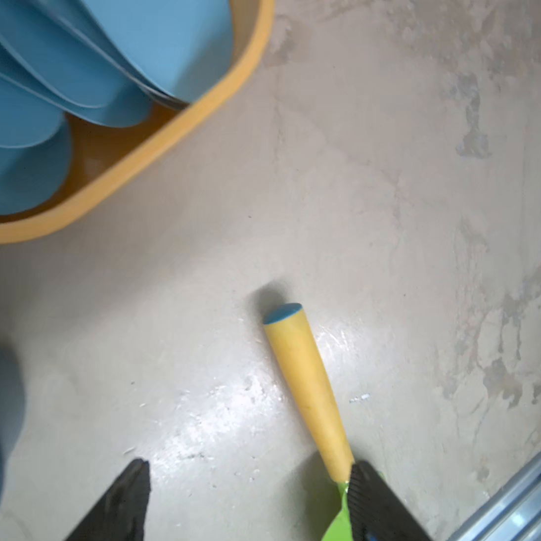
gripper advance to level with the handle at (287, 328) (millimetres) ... 92
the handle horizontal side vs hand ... right
